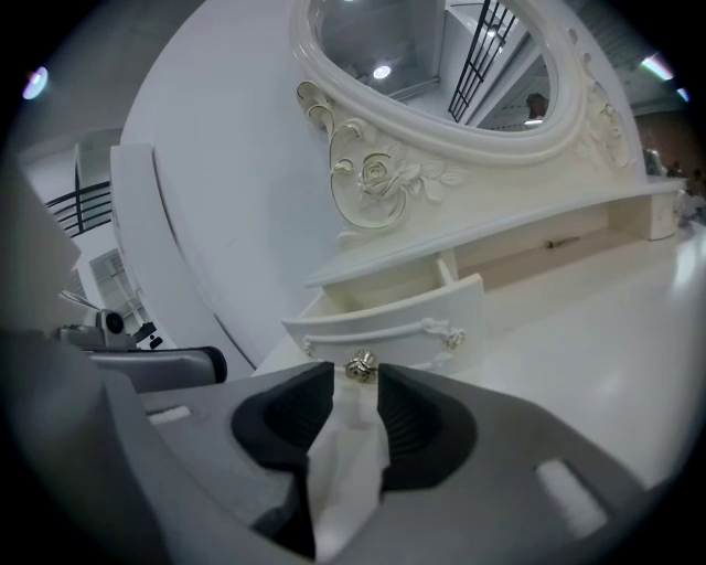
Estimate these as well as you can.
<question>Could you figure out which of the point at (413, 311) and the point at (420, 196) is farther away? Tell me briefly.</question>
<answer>The point at (420, 196) is the more distant one.</answer>
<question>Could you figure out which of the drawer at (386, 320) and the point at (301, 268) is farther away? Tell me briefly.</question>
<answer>The point at (301, 268) is the more distant one.</answer>
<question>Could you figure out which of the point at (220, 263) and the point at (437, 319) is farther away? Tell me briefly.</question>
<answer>The point at (220, 263) is the more distant one.</answer>
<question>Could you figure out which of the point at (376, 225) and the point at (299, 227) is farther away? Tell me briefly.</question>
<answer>The point at (299, 227) is the more distant one.</answer>
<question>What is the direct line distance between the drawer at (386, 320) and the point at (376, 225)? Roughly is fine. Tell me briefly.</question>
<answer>Close to 8 in.</answer>
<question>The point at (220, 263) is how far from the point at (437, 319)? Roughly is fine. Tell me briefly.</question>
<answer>Roughly 27 in.</answer>
